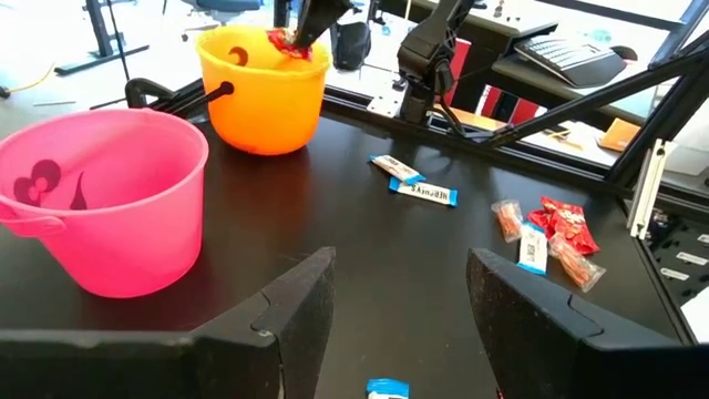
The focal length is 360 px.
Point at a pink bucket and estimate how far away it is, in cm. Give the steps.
Position in the image: (102, 167)
Edges: (104, 110), (104, 295)
Span in pixels = 295 - 110 = 185 px
Physical span ≈ 16.5 cm
Distance from the camera = focal length * physical span / span in pixels = 360 * 16.5 / 185 = 32.1 cm
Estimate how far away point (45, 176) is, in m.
0.301
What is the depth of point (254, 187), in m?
0.455
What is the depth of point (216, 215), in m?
0.408
